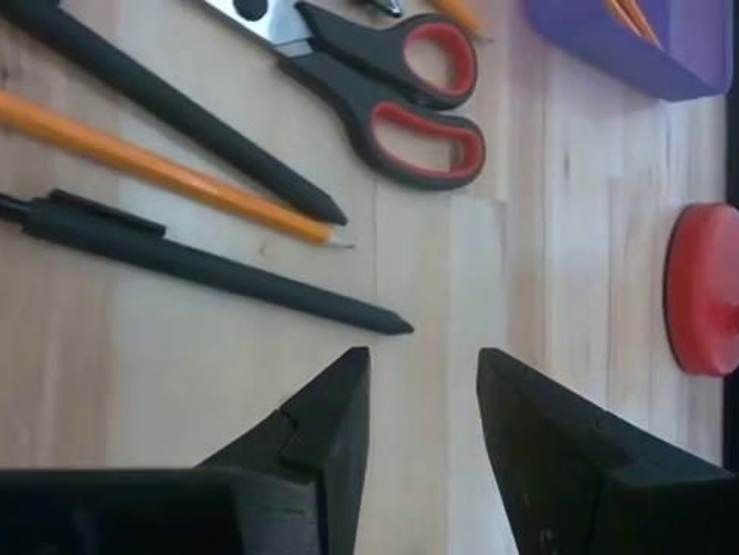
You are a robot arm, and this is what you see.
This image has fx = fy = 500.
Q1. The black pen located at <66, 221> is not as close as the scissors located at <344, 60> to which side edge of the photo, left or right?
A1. Right.

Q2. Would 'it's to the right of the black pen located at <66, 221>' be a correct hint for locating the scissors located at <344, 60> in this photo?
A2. Yes.

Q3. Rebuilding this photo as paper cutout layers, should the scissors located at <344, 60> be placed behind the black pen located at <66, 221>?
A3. Yes.

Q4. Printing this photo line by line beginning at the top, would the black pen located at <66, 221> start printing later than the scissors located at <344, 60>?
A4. Yes.

